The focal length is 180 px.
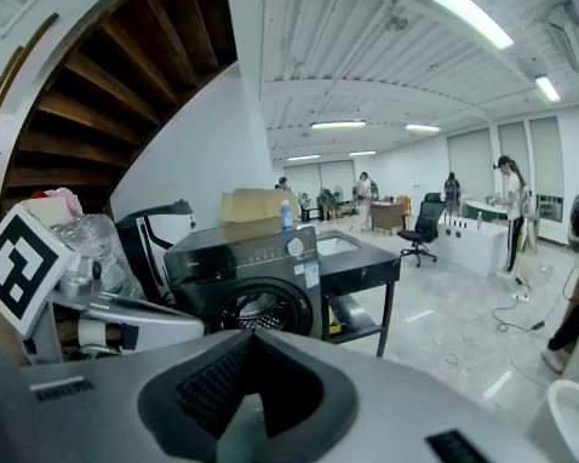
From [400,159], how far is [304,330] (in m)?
5.848

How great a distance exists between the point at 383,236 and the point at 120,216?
190.58 inches

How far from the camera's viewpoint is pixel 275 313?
0.937 m

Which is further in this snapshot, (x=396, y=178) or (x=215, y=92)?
(x=396, y=178)

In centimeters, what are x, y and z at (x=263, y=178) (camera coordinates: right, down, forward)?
(-26.4, -55.7, 187.3)

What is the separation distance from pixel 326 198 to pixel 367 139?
208.1 centimetres

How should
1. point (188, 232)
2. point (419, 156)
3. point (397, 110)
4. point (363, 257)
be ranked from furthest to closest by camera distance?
point (419, 156) → point (397, 110) → point (188, 232) → point (363, 257)

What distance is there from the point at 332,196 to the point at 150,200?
4.213 m

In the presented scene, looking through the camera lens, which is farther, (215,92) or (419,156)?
(419,156)

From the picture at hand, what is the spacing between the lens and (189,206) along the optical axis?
1510 millimetres

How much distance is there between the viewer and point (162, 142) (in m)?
1.410

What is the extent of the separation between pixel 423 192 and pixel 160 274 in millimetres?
5809

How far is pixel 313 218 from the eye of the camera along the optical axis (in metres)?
4.864

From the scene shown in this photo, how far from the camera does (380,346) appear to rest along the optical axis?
116.0cm

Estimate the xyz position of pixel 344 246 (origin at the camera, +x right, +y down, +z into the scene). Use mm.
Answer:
(399, 107, 1317)

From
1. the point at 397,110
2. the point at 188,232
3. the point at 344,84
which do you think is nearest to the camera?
the point at 188,232

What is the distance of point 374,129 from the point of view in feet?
14.377

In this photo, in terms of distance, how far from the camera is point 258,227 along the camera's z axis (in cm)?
85.8

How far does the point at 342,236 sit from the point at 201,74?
2027mm

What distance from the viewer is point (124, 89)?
78.3cm

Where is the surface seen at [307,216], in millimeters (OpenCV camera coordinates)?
(464, -396, 4822)

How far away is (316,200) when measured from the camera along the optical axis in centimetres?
495.8
